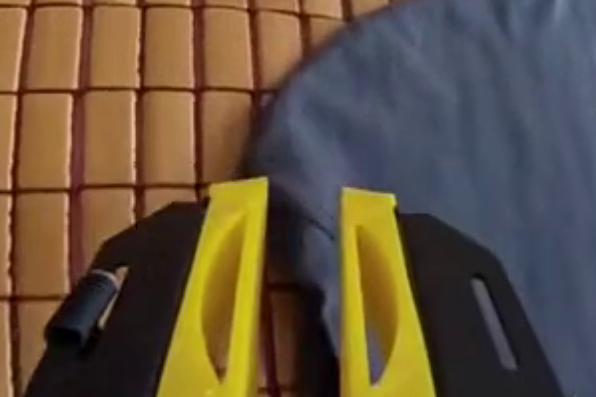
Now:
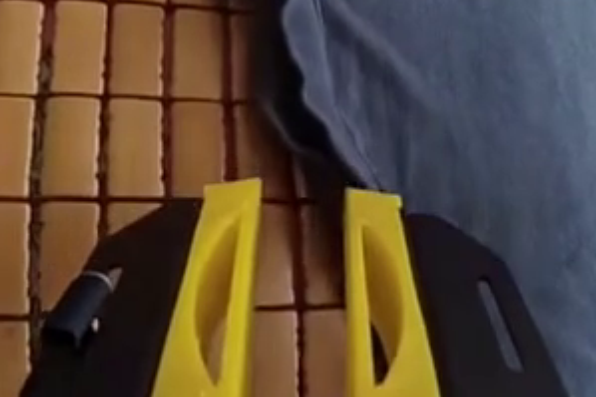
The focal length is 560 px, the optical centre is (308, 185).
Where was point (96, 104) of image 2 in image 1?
out of view
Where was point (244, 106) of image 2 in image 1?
[289, 391]
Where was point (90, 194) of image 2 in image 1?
out of view
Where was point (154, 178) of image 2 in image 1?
out of view
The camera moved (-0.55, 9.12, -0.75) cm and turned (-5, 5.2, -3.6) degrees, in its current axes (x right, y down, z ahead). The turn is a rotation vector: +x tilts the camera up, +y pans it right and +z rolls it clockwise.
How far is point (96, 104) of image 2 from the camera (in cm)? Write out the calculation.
In image 1: out of view, so can't triangulate
Estimated depth ≈ 19.9 cm
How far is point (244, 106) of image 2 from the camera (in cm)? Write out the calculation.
In image 1: (289, 391)
Lens distortion: too large to triangulate
Estimated depth ≈ 22.1 cm
